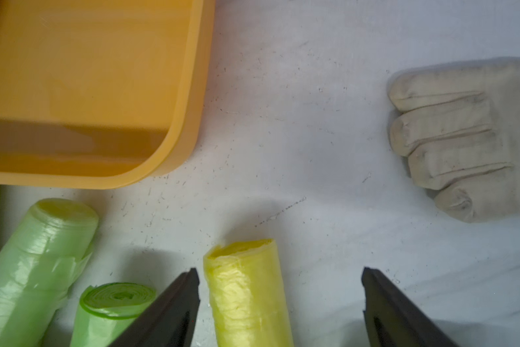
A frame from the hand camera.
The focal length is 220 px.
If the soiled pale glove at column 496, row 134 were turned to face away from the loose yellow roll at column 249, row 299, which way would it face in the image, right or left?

right

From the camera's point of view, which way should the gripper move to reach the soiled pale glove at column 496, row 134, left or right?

right

